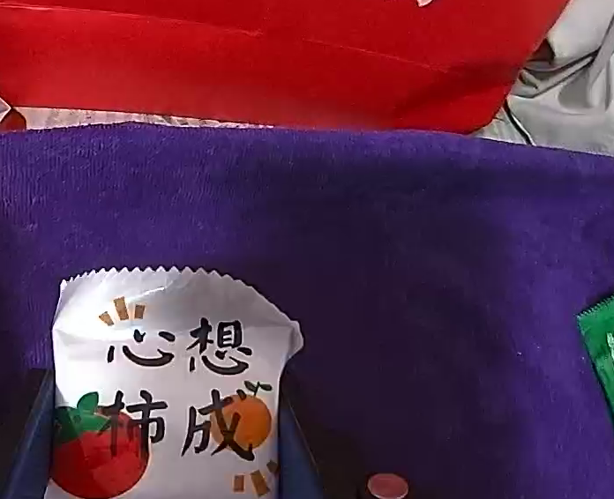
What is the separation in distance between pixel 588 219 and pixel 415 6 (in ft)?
0.488

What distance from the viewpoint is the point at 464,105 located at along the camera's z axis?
0.755 feet

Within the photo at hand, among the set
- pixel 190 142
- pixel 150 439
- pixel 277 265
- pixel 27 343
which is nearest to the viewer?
pixel 150 439

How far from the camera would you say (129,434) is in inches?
3.79

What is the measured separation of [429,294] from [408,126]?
0.074m

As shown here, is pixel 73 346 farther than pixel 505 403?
No

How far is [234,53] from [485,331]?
0.472 feet

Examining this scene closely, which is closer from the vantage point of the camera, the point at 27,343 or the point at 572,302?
the point at 27,343

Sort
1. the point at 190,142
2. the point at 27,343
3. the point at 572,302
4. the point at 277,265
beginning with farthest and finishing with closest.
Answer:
the point at 572,302
the point at 277,265
the point at 190,142
the point at 27,343

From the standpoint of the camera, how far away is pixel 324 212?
19.9cm

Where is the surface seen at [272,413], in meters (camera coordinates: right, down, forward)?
(-0.006, 0.032, 0.104)

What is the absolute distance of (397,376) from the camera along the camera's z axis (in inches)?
7.36

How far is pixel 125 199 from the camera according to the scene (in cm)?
16.2

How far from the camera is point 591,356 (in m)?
0.227

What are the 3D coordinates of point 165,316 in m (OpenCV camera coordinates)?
(-0.029, 0.014, 0.110)

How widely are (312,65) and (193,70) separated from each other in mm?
45

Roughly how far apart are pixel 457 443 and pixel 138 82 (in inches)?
7.01

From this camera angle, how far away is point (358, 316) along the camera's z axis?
192 millimetres

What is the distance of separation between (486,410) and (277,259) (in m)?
0.099

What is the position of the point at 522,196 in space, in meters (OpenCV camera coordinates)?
(0.102, -0.024, 0.239)

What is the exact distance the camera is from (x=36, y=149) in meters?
0.146

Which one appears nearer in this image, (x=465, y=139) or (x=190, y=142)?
(x=190, y=142)

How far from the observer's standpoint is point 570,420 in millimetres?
205
